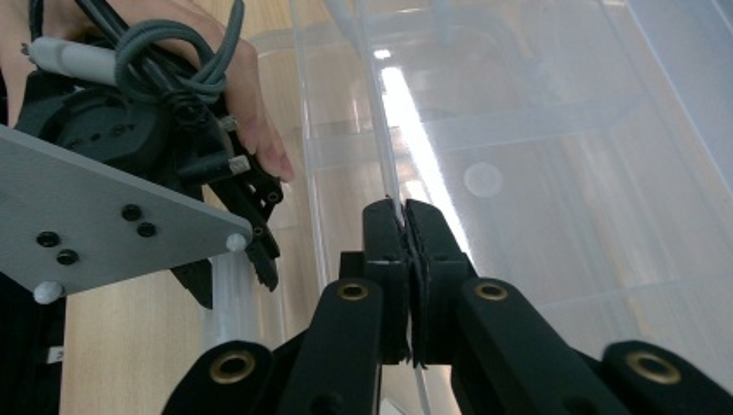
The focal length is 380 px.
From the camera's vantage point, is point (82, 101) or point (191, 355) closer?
point (82, 101)

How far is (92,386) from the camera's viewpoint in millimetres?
258

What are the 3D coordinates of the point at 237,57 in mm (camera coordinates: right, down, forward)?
(-51, -59, 148)

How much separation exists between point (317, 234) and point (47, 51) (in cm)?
18.9

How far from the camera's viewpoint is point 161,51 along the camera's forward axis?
0.125 meters

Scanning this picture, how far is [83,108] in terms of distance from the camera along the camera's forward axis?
4.80 inches

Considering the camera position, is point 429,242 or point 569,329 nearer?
point 429,242

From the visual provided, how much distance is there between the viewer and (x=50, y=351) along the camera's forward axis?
0.289m

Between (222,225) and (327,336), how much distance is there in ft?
0.221

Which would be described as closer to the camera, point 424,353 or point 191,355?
point 424,353

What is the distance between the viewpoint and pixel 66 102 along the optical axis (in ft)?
0.399

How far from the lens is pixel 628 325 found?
265 mm

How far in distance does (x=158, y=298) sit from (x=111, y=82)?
0.695ft

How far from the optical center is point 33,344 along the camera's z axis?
294 millimetres

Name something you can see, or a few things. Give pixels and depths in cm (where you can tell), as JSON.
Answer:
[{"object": "grey three-cornered plate", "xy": [111, 234], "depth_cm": 10.7}, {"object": "box", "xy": [393, 189]}]

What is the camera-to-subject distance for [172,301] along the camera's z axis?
281 millimetres

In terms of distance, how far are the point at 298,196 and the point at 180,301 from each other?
120 millimetres

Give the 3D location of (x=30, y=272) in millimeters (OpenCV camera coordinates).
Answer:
(-99, 19, 110)
